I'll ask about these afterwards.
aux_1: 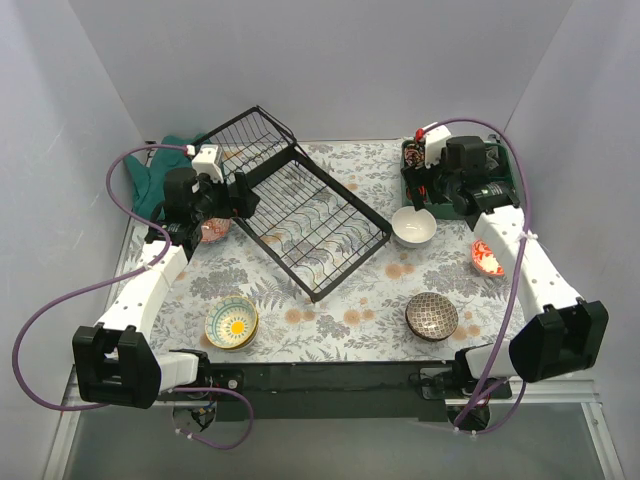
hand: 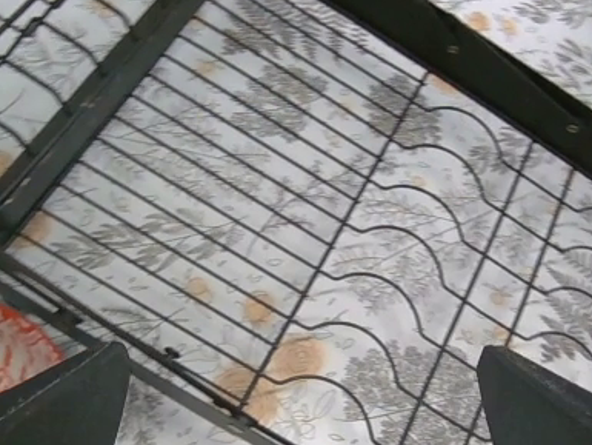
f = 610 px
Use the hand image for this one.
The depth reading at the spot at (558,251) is 43 cm.
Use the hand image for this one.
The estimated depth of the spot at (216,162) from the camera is 39 cm.
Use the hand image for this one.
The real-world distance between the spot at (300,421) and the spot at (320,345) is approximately 5 cm.
